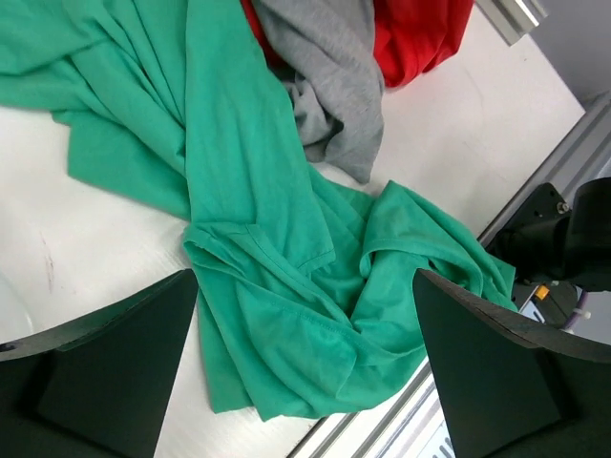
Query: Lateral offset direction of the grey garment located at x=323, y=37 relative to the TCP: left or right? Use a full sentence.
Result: In the photo, the grey garment is found to the right of the gripper.
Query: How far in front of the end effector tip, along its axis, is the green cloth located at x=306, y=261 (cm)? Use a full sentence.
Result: The approach-axis offset between the TCP and the green cloth is 9.4 cm.
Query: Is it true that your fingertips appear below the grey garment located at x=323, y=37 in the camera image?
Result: Yes.
